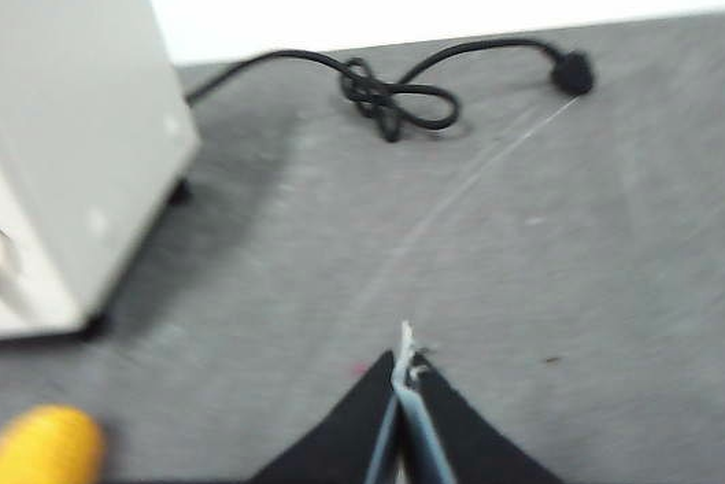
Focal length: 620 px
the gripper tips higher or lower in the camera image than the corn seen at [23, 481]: higher
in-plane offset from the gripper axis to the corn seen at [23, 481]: left: 14.3 centimeters, then down: 9.5 centimeters
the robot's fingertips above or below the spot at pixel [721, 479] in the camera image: above
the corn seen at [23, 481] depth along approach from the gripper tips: 7.0 centimeters
